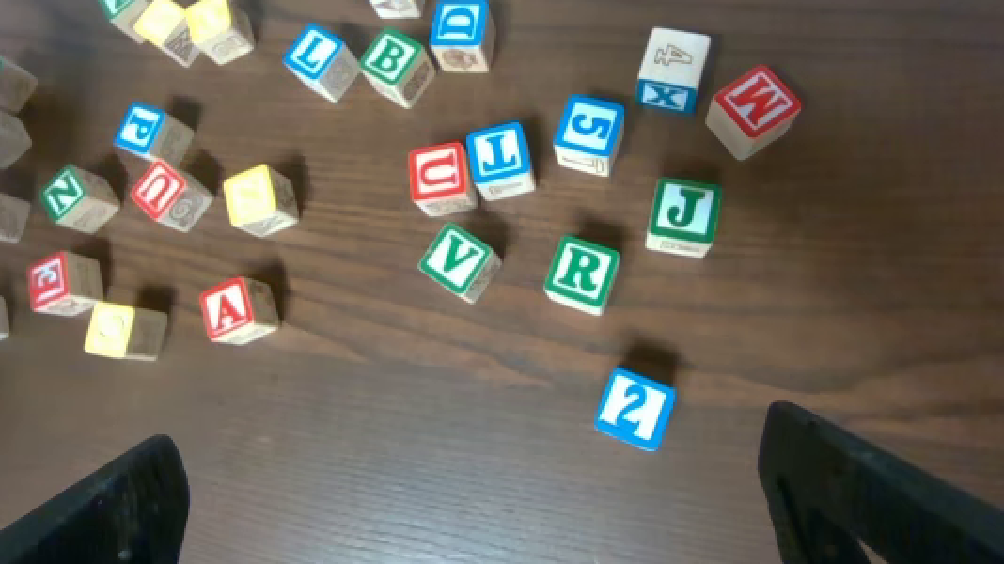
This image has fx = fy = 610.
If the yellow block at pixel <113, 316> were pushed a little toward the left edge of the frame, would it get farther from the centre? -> yes
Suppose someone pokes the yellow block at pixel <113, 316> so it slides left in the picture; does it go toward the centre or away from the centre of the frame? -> away from the centre
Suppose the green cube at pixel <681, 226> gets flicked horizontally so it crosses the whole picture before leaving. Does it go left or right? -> left
